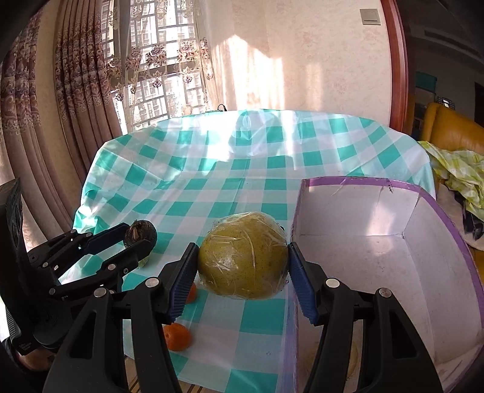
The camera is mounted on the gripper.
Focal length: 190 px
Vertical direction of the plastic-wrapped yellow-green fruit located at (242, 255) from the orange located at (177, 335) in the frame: up
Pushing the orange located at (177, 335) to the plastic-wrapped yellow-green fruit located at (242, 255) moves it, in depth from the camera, closer
